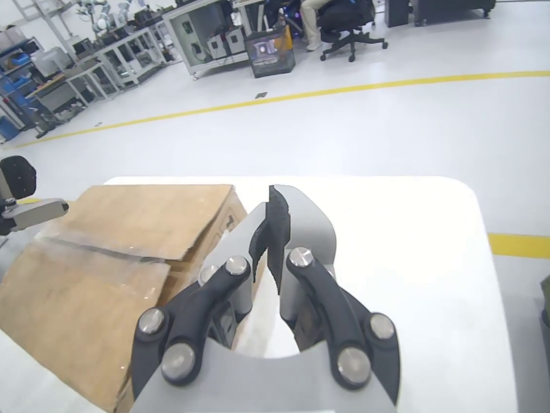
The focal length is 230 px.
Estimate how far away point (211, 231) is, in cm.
25.8
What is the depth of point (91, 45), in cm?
387.4
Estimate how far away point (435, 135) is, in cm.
132.3
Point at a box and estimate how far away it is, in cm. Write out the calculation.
Location: (124, 249)
Edge pixels: (49, 370), (160, 185)
Size in the image = √((160 − 49)² + (370 − 185)²) = 216 px
True size ≈ 23.5 cm
Depth = focal length × true size ÷ size in the image = 230 × 23.5 ÷ 216 = 25.0 cm
